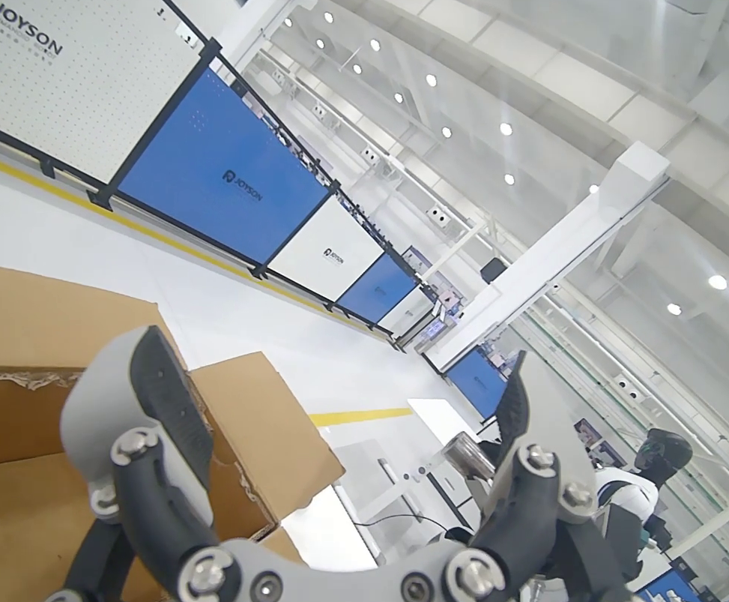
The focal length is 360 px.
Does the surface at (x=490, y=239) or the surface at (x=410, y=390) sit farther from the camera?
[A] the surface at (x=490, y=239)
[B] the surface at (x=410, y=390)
[A]
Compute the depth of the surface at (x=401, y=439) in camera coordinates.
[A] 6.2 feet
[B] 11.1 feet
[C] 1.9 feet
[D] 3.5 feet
[B]
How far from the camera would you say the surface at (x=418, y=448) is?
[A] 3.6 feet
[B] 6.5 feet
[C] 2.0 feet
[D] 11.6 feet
[D]
